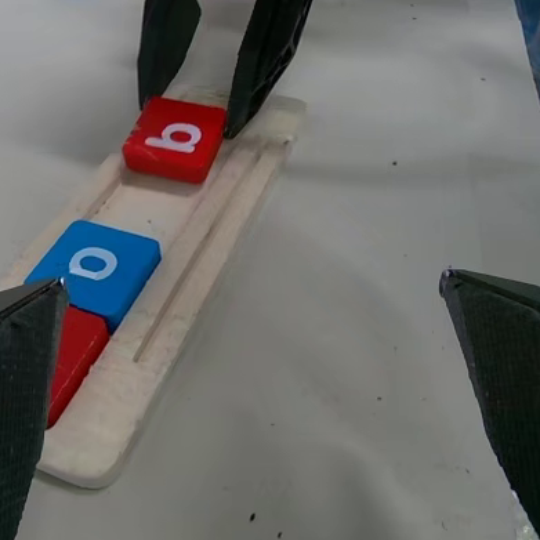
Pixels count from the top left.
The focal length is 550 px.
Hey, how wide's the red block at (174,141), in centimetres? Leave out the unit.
3

